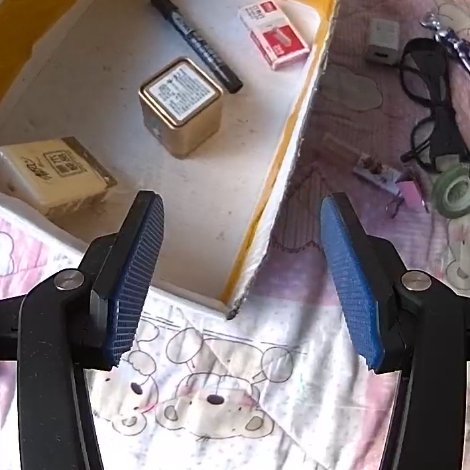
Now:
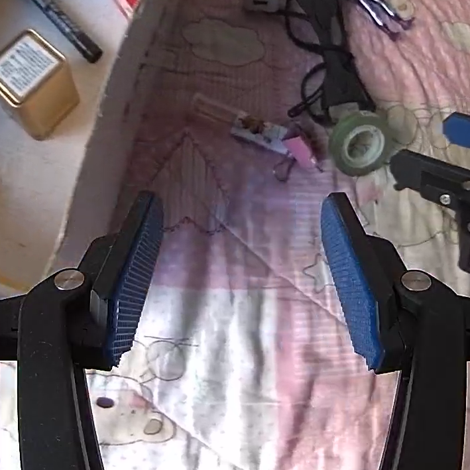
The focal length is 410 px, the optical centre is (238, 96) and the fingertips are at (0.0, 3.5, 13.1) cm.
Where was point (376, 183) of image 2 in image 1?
[464, 226]
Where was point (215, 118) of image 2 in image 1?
[340, 156]
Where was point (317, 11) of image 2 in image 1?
[430, 69]
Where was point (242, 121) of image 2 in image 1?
[364, 162]
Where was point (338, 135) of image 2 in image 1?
[442, 183]
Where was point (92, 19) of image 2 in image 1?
[230, 52]
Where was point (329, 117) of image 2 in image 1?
[435, 165]
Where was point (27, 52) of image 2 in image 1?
[184, 79]
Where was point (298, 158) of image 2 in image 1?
[406, 199]
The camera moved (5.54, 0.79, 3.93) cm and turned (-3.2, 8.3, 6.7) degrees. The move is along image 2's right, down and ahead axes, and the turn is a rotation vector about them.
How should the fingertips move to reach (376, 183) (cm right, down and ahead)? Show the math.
In image 1: (464, 226)
Lens distortion: too large to triangulate
Depth by eye ~ 28.7 cm
Right of the camera ~ 10.2 cm
Down from the camera ~ 6.5 cm
Offset = (right, down, depth) - fingertips = (10.2, 6.5, 28.7) - (0.0, 3.5, 13.1) = (10.2, 3.0, 15.6) cm
Would the fingertips close on that exact spot? no
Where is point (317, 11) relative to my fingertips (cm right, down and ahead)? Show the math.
In image 1: (430, 69)
Lens distortion: too large to triangulate
Depth by eye ~ 33.4 cm
Right of the camera ~ 6.6 cm
Down from the camera ~ -7.1 cm
Offset = (right, down, depth) - fingertips = (6.6, -7.1, 33.4) - (0.0, 3.5, 13.1) = (6.6, -10.6, 20.3) cm
Would the fingertips close on that exact spot? no
